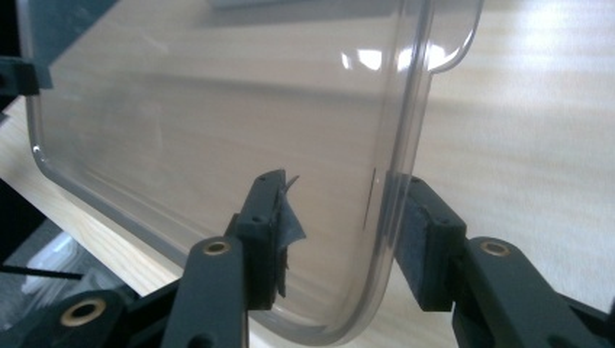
Query: Could you estimate how far the spot at pixel column 209, row 221 is from the camera, in inches?
Result: approximately 8.1 inches
Query: How far off is the spot at pixel column 457, row 89 from whoever took this picture, in inches?
Result: approximately 6.9 inches
Query: Compute the depth of the spot at pixel column 412, row 239 in camera coordinates. In inches, please.
Result: approximately 3.3 inches
Query: In this image, is the spot at pixel column 137, row 158 over 8 inches away from the camera? (yes/no)
Result: yes
Query: If I drew a straight line from the spot at pixel column 129, row 41 to the spot at pixel column 295, row 38, how long would it be, in inches?
Result: approximately 9.7 inches
Query: Does the spot at pixel column 129, row 41 or the spot at pixel column 295, row 38 sit farther from the camera?
Result: the spot at pixel column 129, row 41
Query: What is the depth value of the spot at pixel column 108, row 167, in inches?
Result: approximately 10.8 inches
